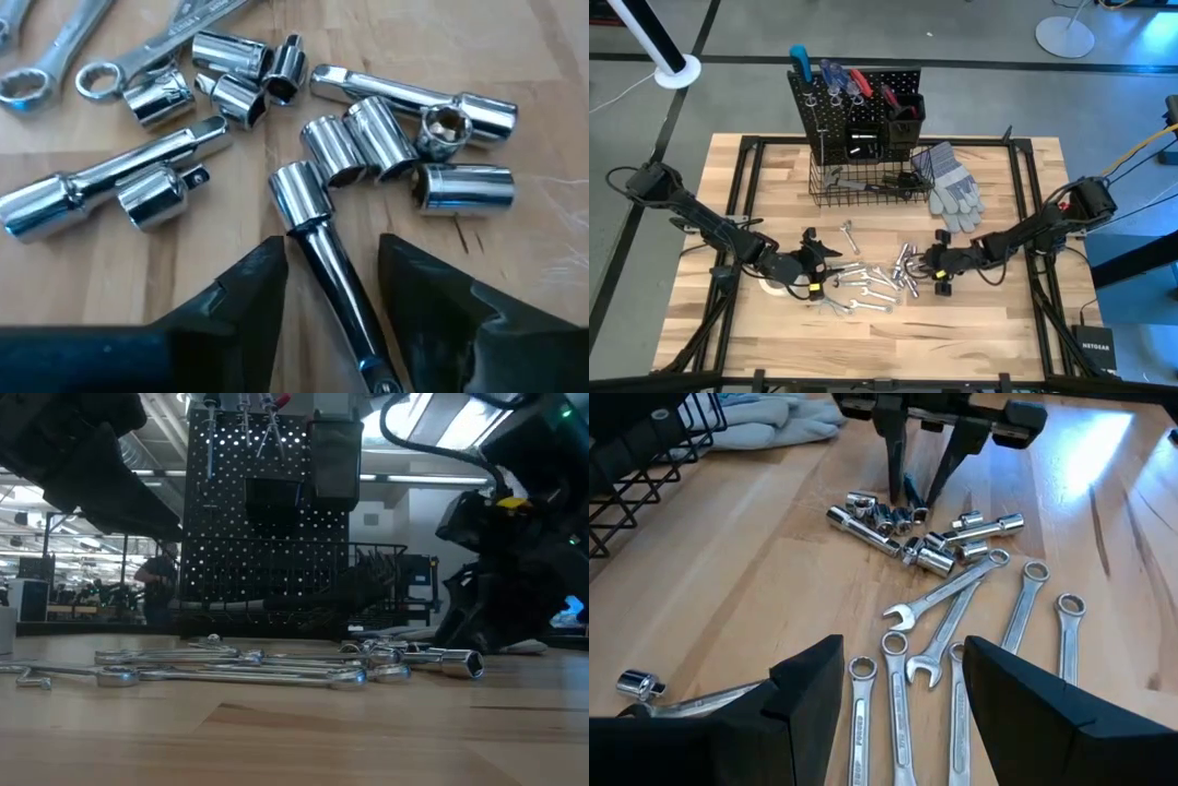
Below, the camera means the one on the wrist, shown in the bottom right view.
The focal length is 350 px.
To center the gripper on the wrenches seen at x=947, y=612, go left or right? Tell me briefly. The wrenches seen at x=947, y=612 is positioned to the gripper's right.
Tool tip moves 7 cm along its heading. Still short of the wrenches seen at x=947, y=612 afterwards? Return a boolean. True
